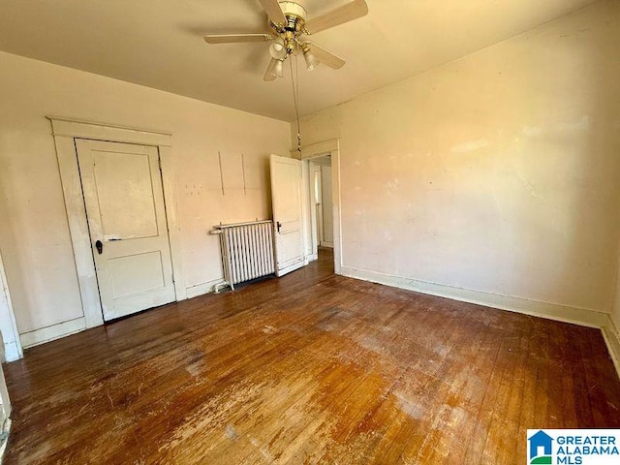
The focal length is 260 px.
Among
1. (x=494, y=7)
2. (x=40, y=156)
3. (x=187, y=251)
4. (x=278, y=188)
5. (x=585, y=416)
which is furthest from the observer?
(x=278, y=188)

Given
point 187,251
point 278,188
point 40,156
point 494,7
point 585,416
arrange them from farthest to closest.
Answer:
1. point 278,188
2. point 187,251
3. point 40,156
4. point 494,7
5. point 585,416

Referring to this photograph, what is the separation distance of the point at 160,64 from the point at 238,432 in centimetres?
327

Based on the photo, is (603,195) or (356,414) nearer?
(356,414)

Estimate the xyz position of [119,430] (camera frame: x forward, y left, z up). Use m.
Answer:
(1.51, 1.13, -1.17)

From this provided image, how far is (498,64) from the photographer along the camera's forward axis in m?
2.58

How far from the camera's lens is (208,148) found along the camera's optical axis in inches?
145

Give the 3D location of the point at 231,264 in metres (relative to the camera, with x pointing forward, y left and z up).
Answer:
(3.79, 1.17, -0.48)

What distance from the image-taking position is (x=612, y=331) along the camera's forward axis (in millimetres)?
2115

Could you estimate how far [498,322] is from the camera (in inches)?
101

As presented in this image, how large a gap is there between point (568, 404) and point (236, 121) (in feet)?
15.0

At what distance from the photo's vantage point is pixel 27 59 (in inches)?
93.9

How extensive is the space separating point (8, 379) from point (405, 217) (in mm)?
4191

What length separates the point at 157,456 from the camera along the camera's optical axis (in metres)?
1.34

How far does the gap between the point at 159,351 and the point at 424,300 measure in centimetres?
292

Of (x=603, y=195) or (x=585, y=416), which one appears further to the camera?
(x=603, y=195)

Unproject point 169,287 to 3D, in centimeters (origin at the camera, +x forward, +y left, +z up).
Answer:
(340, 188, -73)

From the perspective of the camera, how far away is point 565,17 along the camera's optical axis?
7.29ft

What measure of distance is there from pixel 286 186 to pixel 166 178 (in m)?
1.82

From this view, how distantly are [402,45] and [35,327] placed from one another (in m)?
4.54

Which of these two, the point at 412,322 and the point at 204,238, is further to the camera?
the point at 204,238

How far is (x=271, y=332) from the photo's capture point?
2547mm

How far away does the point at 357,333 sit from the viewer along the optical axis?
2457 mm
